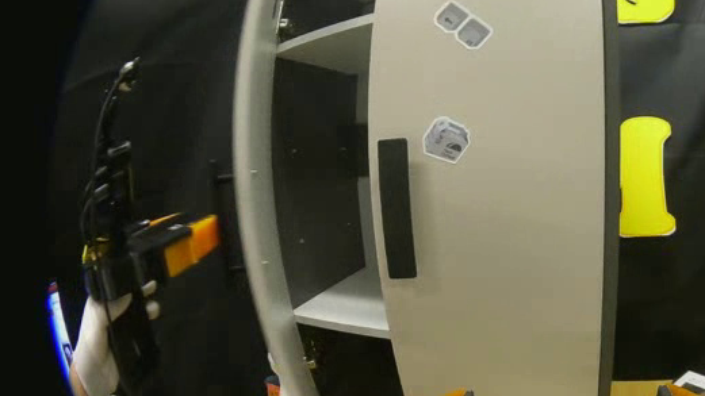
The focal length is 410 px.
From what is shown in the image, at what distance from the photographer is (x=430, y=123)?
43.6 cm

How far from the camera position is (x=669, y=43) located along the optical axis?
716 mm

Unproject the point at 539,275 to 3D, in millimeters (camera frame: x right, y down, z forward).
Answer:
(196, 93, 392)

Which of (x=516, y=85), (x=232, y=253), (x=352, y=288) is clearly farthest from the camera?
(x=232, y=253)

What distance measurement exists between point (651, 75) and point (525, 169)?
0.697 m

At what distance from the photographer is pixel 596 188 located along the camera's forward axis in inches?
13.94

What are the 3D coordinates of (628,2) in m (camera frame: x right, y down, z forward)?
(0.601, -0.620, 0.760)

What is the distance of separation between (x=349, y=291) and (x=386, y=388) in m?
0.199

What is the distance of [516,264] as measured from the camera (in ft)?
1.323

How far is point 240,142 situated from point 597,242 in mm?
503

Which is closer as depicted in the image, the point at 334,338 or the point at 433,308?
the point at 433,308

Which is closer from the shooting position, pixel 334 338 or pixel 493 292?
pixel 493 292

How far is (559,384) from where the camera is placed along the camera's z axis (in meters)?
0.389

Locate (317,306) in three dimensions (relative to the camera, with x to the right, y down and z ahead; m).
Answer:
(-0.066, 0.187, 0.639)

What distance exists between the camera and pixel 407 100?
44.5 centimetres

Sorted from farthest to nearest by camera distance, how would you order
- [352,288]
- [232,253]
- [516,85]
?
[232,253]
[352,288]
[516,85]

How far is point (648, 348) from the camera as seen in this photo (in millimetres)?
784

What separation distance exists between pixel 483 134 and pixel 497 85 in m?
0.061

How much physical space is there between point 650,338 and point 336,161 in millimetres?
914

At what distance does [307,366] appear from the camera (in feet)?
2.046

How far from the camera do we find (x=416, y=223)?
0.454 meters

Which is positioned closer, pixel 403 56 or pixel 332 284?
pixel 403 56

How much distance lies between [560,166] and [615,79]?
121 mm
